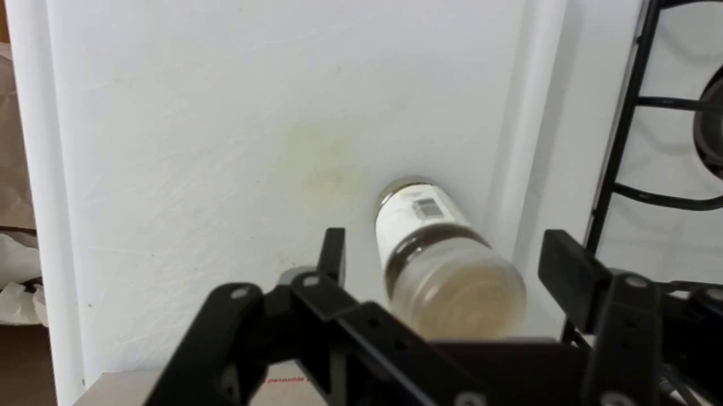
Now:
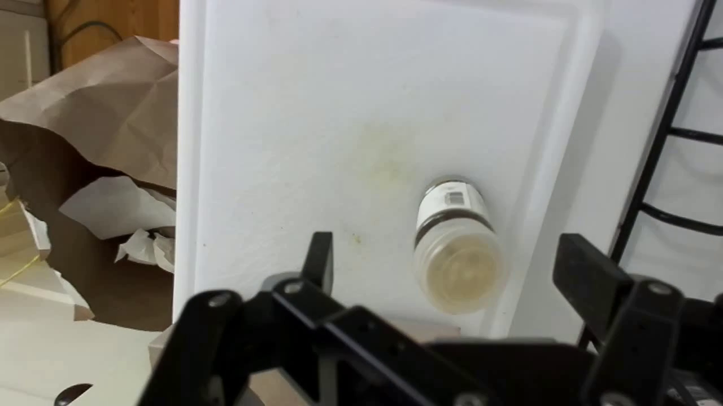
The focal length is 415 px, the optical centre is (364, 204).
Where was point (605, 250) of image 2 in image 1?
[581, 240]
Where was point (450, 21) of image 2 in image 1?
out of view
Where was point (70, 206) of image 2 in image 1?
out of view
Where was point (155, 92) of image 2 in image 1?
[7, 107]
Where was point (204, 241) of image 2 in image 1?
[89, 300]
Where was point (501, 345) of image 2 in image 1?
on the gripper
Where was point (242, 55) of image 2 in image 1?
[107, 41]
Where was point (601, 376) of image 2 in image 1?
on the gripper
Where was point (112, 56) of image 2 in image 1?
out of view
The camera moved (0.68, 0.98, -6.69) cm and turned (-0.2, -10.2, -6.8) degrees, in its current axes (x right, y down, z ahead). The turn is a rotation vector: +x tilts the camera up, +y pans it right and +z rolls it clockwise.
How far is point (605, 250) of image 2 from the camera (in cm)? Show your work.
Match in image 1: (581, 240)
Lens distortion: small
With the camera's turn undone = (581, 240) rotated by (0.2, 10.2, 6.8) degrees = (679, 276)
Parallax in x = 679 - 605 = 74 px
Pixels from centre = 679 - 364 = 315 px
Depth = (focal length * move right - pixels from centre * move ahead) / parallax = (415 * 0.68 - 315 * (-6.69)) / 74 = (282.2 - (-2107.35)) / 74 = 2389.55 / 74 = 32.3 cm
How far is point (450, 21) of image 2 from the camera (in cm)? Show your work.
Match in image 1: out of view, so can't triangulate
Depth by eye ≈ 27.2 cm
